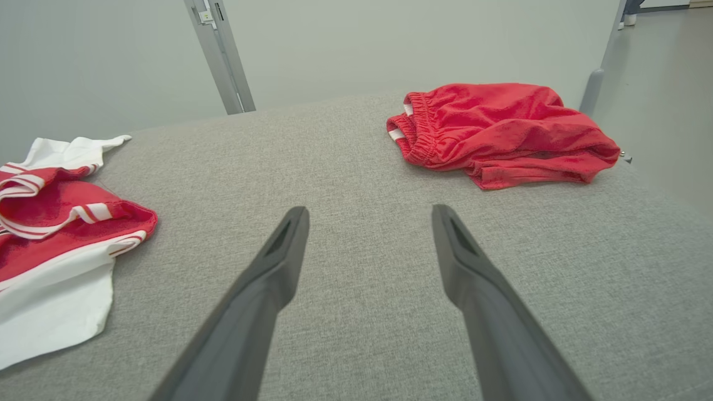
Given the point at column 500, row 15 and the point at column 692, row 378, return the one farther from the camera. Tell me briefly.
Answer: The point at column 500, row 15 is further away.
camera to the point at column 56, row 110 distance pls
I need it in m. Tell me briefly.
Answer: Around 0.656 metres.
How big is the depth gap between the point at column 454, row 152 and the point at column 450, row 360? I need it in m. Tell me briefly.
Answer: Looks like 0.092 metres.
Tell me if the point at column 376, row 224 is beyond 0.2 metres from the camera.
Answer: yes
